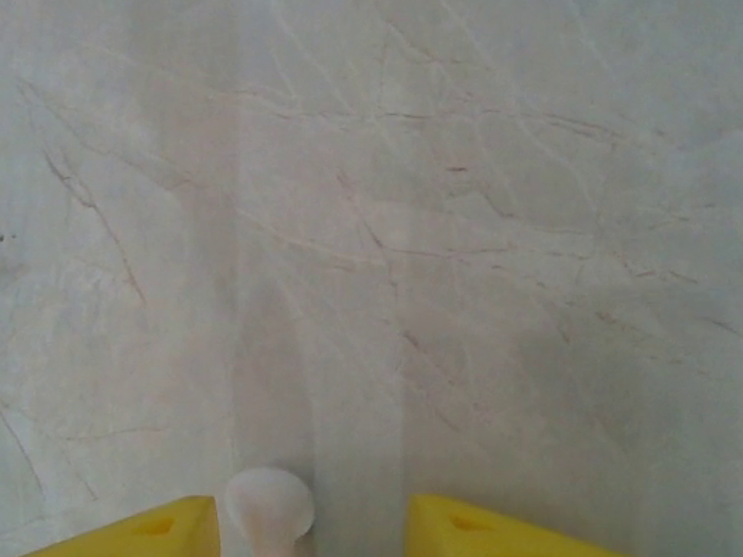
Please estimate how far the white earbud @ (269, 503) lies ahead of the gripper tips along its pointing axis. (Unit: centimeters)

1.0

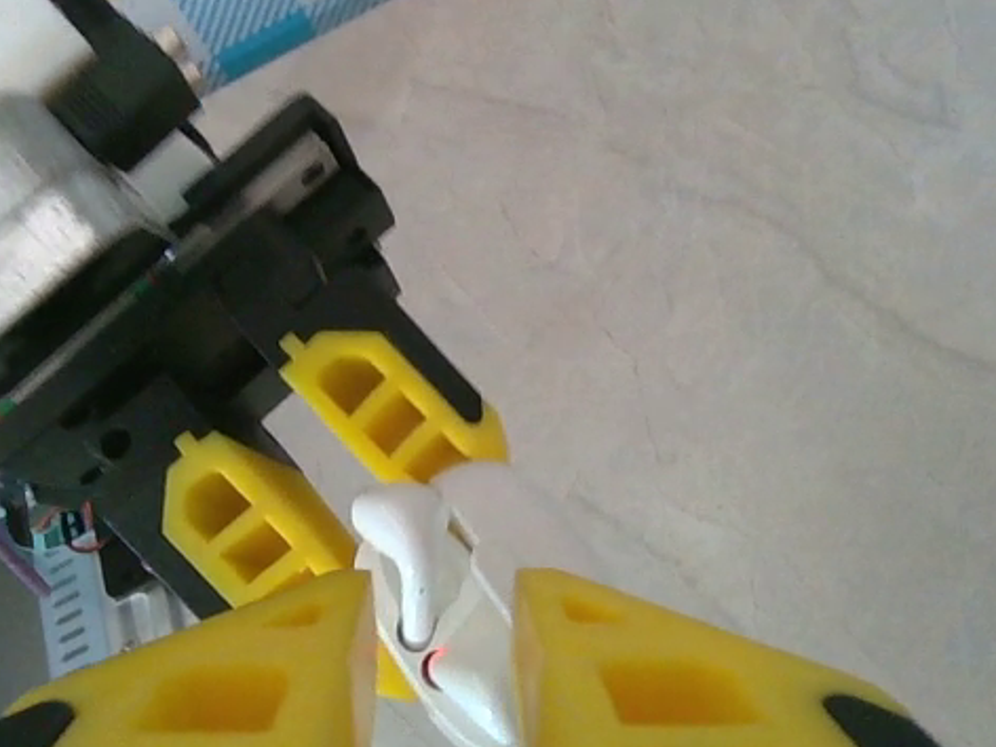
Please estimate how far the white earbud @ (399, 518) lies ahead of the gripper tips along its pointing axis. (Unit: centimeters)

3.7

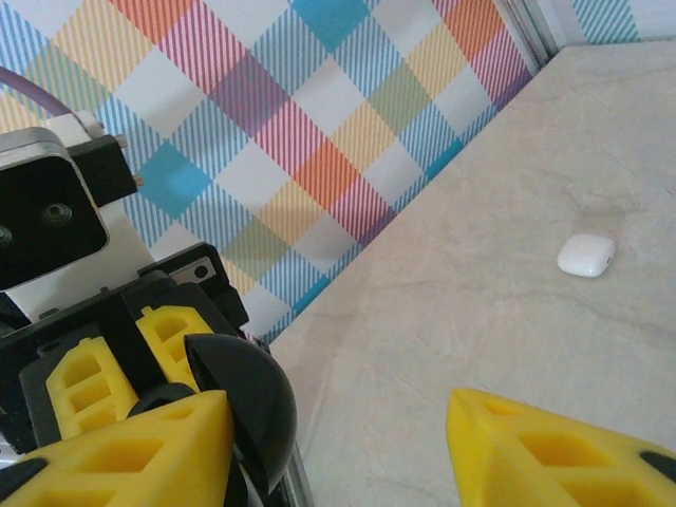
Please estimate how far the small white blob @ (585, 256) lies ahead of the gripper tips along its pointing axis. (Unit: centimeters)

29.1

